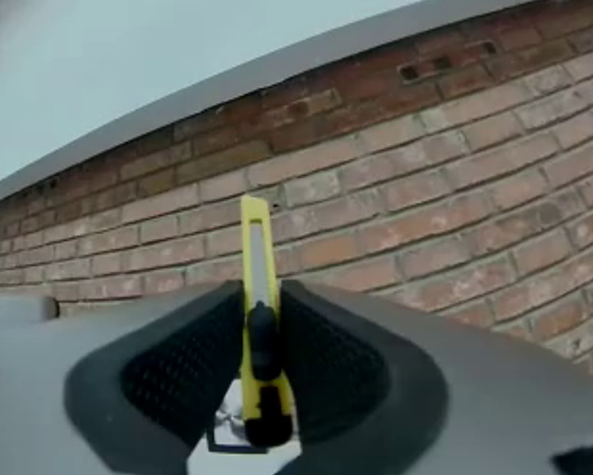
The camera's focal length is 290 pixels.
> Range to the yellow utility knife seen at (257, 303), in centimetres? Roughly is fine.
12 centimetres, roughly.
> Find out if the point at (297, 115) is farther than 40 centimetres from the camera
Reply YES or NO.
YES
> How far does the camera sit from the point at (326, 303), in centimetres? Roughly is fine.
I'd estimate 10 centimetres.
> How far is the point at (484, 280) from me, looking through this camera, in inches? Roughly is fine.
I'd say 18 inches.
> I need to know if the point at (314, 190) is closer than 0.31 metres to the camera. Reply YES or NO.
NO
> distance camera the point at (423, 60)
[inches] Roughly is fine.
Somewhere near 20 inches.
